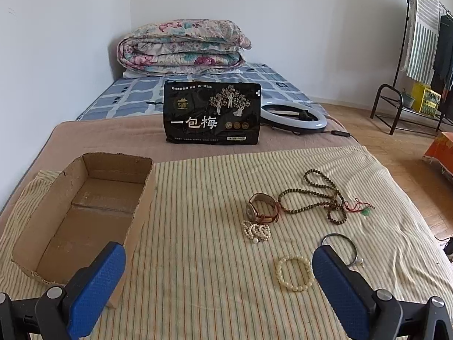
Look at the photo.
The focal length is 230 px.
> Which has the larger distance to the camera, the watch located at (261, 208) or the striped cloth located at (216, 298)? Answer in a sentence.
Of the watch located at (261, 208) and the striped cloth located at (216, 298), the one with the larger depth is the watch.
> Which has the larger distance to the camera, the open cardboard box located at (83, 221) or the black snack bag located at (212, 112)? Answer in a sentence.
Of the open cardboard box located at (83, 221) and the black snack bag located at (212, 112), the one with the larger depth is the black snack bag.
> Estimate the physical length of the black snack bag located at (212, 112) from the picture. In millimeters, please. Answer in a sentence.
At its longest, the black snack bag located at (212, 112) measures roughly 235 millimeters.
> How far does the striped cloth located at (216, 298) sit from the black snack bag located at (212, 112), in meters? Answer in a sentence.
A string stretched from the black snack bag located at (212, 112) to the striped cloth located at (216, 298) would measure 0.41 meters.
